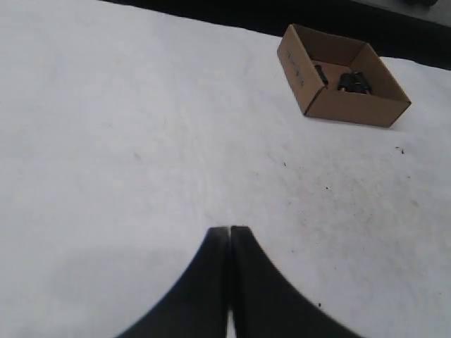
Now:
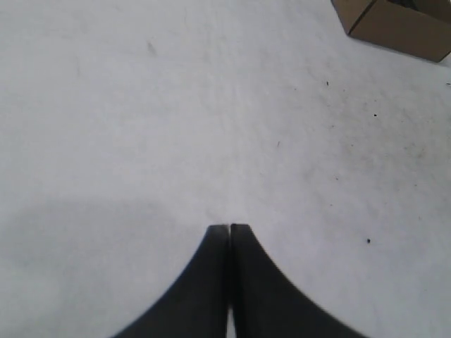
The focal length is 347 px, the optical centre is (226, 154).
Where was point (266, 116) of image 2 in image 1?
[232, 202]
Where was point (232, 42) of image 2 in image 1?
[203, 139]
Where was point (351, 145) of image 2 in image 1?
[306, 218]
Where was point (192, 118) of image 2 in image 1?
[170, 214]
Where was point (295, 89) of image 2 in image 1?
[257, 173]
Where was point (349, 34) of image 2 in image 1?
[305, 114]
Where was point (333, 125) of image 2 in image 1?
[290, 202]
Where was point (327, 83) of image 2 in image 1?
[284, 164]
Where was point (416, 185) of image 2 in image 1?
[363, 248]
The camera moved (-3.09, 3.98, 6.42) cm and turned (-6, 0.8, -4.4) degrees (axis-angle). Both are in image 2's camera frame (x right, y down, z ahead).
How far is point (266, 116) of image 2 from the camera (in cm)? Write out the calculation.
In image 1: (232, 202)
Lens distortion: small
Corrected for the turn = (232, 202) rotated by (6, -0.8, 4.4) degrees = (225, 166)
Shift in y = 166 − 116 = 50 px
Pixels from centre = 166 − 154 = 12 px
Depth = (focal length × move down − pixels from centre × move ahead) ÷ shift = (347 × 3.98 − 12 × 6.42) ÷ 50 = (1381.06 − 77.04) ÷ 50 = 1304.02 ÷ 50 = 26.1 cm
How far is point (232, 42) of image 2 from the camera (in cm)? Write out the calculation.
In image 1: (203, 139)
Lens distortion: small
Corrected for the turn = (203, 139) rotated by (6, -0.8, 4.4) degrees = (201, 100)
Shift in y = 100 − 42 = 58 px
Pixels from centre = 100 − 154 = -54 px
Depth = (focal length × move down − pixels from centre × move ahead) ÷ shift = (347 × 3.98 − (-54) × 6.42) ÷ 58 = (1381.06 − (-346.68)) ÷ 58 = 1727.74 ÷ 58 = 29.8 cm
